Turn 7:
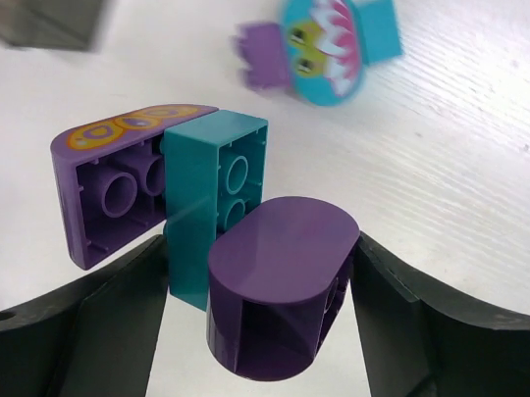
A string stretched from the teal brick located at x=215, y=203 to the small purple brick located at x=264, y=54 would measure 0.100 m.
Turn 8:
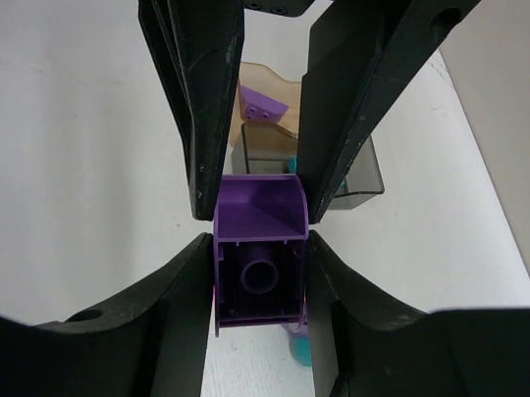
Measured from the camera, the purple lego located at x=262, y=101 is 0.462 m away.
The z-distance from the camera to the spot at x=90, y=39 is 0.461 m.
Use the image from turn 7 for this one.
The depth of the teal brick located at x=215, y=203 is 0.119 m.
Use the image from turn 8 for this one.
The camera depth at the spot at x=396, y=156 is 0.544 m.
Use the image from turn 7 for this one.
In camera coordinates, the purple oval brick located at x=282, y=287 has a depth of 0.104 m.
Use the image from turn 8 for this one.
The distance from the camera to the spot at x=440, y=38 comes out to 0.100 m.
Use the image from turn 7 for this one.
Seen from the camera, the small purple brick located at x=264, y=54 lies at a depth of 0.188 m.
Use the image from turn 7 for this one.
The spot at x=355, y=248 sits 0.130 m from the camera.
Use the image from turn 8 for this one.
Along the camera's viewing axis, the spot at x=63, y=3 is 0.467 m out.
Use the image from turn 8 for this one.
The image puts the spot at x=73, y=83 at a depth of 0.432 m.
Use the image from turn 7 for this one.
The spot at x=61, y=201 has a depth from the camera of 0.099 m.
